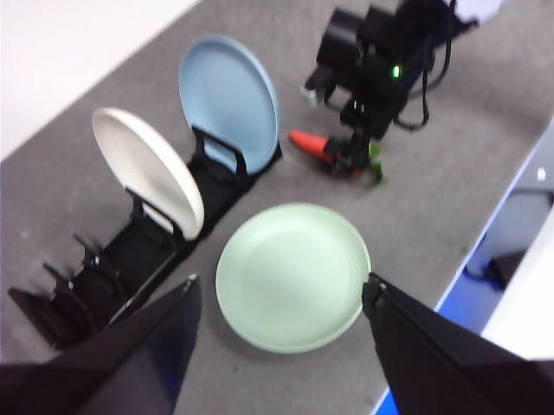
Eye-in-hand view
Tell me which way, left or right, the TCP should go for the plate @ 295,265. right
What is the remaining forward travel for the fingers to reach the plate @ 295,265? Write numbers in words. thirty-five centimetres
